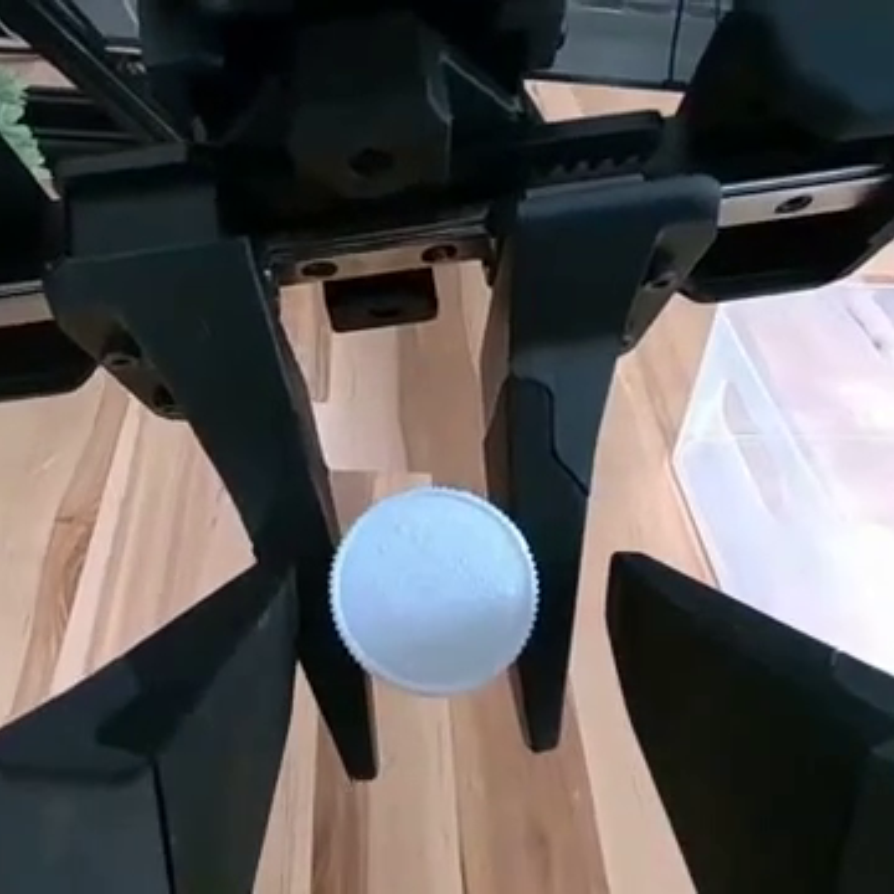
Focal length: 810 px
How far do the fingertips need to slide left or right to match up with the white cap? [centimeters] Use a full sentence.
For the fingers to line up with the white cap, the hand should shift 0.5 centimetres to the left.
